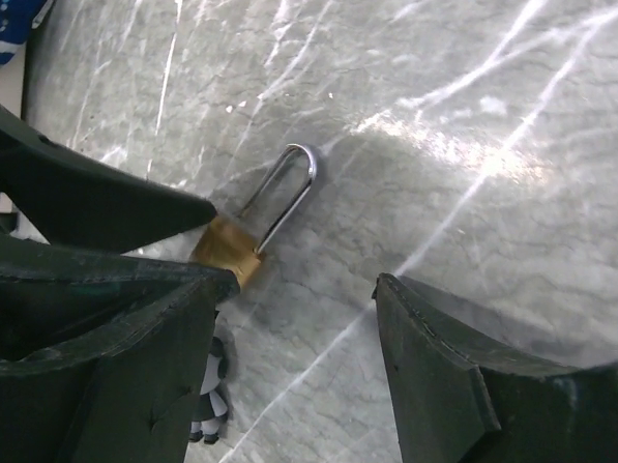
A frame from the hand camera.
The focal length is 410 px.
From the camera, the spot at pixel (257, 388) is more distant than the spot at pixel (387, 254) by 5 centimeters.
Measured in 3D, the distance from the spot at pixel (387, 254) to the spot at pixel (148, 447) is 10 centimeters.
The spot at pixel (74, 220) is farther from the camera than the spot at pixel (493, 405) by 13 centimeters.
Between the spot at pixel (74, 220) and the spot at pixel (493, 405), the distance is 19 centimeters.
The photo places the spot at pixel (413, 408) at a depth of 10 centimeters.
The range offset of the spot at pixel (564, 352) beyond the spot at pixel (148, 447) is 3 centimeters.
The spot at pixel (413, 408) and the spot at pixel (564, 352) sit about 5 centimeters from each other.
